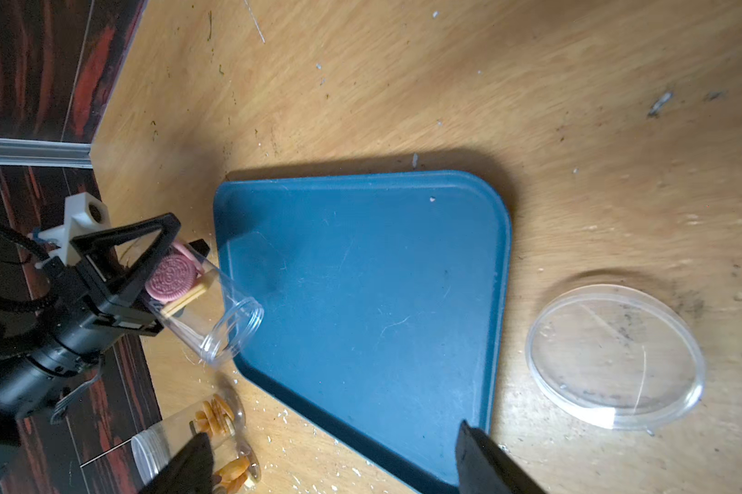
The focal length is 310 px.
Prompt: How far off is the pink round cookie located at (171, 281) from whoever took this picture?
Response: Approximately 26.2 cm.

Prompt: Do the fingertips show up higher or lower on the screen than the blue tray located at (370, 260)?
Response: Lower.

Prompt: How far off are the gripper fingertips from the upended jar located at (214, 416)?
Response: Approximately 38.4 cm.

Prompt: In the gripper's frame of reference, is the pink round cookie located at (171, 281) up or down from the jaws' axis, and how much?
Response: 3.6 cm down.

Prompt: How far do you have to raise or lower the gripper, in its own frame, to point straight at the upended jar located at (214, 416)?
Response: 26.3 cm down.

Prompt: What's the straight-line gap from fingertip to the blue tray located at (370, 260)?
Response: Approximately 15.4 cm.

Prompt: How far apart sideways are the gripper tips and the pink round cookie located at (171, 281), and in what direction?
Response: 13.8 cm left.

